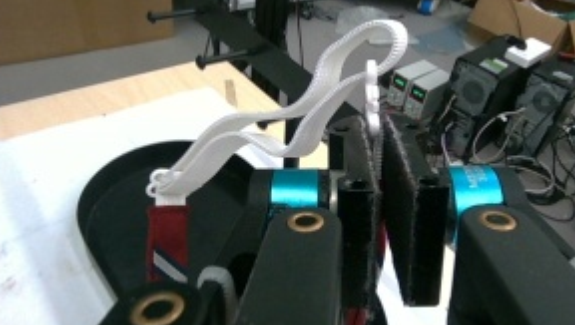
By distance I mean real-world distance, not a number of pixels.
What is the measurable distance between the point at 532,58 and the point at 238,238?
1627 millimetres

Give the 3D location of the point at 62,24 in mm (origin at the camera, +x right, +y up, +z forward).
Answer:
(-866, 537, 1734)

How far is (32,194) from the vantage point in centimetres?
41.8

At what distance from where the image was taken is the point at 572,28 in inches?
79.47

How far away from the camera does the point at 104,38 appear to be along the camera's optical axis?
6.082ft

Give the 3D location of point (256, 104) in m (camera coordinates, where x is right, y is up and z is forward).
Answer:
(-0.041, 0.080, 0.596)

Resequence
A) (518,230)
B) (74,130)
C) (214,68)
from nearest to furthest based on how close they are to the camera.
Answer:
(518,230), (74,130), (214,68)

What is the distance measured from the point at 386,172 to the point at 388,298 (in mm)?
299

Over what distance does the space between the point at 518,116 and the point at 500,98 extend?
16.0cm

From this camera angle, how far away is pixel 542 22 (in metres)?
2.10

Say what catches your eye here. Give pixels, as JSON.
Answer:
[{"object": "white strap", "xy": [324, 98]}, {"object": "red cloth", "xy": [168, 244]}]

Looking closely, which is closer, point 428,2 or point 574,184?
point 574,184

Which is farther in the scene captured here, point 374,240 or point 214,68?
point 214,68

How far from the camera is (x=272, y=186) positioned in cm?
8.5

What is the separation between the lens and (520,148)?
1.56 meters

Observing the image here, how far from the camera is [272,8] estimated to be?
1.28 m

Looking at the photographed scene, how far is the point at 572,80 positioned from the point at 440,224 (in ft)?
5.53

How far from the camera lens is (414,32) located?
2469 mm
